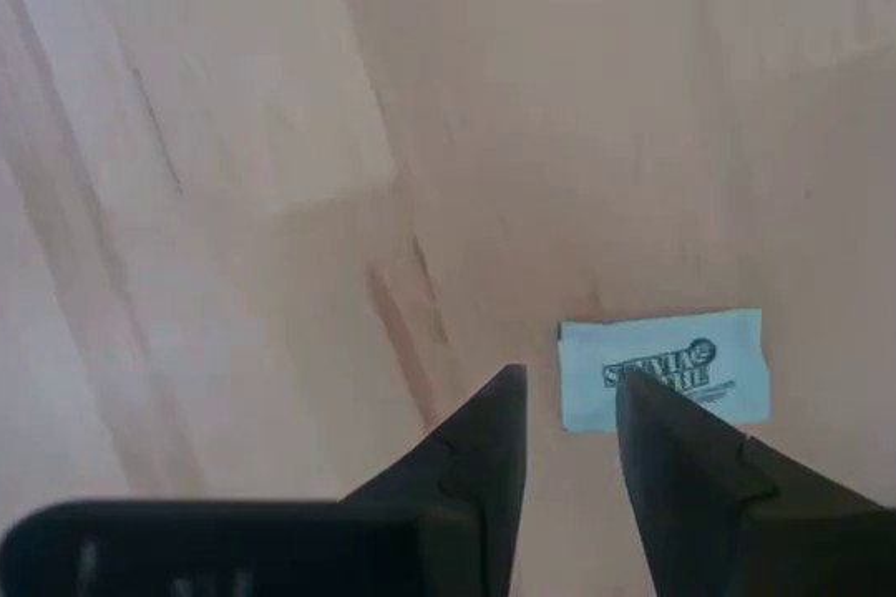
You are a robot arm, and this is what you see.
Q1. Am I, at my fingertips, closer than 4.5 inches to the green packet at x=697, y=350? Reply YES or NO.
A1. YES.

